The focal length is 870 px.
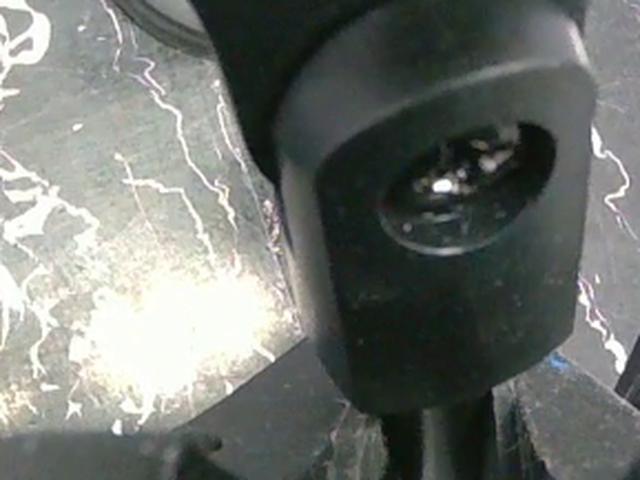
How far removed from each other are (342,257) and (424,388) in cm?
1.9

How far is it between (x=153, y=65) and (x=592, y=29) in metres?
0.207

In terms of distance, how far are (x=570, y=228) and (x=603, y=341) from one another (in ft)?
1.071

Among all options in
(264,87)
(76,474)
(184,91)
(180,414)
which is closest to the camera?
(76,474)

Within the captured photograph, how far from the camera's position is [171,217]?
33.4 cm

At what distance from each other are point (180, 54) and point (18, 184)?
0.077m

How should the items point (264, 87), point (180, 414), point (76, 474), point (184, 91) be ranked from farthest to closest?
1. point (184, 91)
2. point (180, 414)
3. point (264, 87)
4. point (76, 474)

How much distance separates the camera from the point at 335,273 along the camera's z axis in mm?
64

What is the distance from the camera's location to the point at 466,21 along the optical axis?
53 mm

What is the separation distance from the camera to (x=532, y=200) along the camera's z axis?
0.063 metres

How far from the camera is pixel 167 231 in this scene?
1.090 feet

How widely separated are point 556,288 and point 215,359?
10.44 inches

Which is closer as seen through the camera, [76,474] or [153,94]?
[76,474]

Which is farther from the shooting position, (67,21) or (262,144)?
(67,21)

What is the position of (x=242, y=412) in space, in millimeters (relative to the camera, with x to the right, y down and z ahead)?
(-7, 17, 88)

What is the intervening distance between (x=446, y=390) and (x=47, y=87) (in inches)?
11.21

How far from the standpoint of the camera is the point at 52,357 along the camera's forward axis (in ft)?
1.031

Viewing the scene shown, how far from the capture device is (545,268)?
0.227 ft

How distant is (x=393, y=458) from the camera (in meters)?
0.103

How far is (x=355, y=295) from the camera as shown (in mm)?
66

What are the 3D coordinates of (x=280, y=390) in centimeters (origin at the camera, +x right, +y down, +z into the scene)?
(-0.4, 1.6, 9.4)

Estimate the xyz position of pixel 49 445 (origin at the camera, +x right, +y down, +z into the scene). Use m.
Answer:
(-0.010, 0.008, 0.037)

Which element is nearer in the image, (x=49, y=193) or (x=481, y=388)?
(x=481, y=388)
